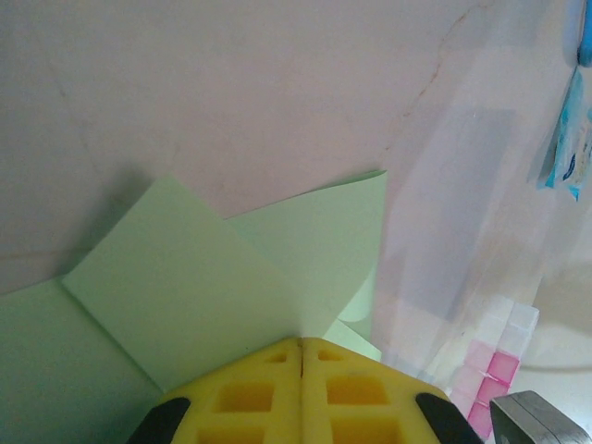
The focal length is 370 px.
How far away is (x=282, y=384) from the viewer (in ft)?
0.23

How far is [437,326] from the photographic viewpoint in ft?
0.62

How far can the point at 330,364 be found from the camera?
0.07 metres

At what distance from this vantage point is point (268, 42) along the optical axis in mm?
61

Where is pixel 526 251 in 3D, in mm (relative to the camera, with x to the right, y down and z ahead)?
(225, 29, 353)

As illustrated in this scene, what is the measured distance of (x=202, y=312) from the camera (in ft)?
0.22

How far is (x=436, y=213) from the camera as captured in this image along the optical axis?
142 mm

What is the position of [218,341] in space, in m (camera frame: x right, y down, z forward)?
(-0.015, 0.024, 0.072)

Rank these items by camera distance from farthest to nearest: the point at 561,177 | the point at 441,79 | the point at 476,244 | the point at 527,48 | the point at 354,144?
the point at 561,177 → the point at 476,244 → the point at 527,48 → the point at 441,79 → the point at 354,144

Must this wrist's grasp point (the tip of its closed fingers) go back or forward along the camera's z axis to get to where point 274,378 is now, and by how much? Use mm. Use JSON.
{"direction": "back", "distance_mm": 23}

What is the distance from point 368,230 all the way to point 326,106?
0.04m

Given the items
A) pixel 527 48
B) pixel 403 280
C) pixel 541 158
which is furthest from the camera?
pixel 541 158

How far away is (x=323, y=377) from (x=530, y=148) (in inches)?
9.38

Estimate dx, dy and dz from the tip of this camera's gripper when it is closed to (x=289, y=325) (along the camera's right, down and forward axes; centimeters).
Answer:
(-0.3, -1.0, -0.6)

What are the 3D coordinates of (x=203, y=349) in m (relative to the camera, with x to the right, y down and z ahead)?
(-0.018, 0.024, 0.069)

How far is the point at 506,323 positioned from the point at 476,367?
8.6cm

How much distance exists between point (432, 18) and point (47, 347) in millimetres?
113

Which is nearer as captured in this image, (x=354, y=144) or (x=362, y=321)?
(x=354, y=144)

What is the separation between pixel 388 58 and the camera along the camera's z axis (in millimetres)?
89

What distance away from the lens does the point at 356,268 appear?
0.344ft

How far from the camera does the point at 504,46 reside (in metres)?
0.15

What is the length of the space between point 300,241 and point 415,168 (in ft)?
0.18

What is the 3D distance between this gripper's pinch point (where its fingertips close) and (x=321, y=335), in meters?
0.009

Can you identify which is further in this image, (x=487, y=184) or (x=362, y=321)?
(x=487, y=184)

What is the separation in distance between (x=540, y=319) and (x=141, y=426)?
0.73 meters

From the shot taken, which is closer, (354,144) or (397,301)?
(354,144)

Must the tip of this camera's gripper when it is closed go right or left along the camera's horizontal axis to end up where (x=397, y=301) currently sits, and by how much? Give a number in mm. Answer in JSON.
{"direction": "right", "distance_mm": 36}
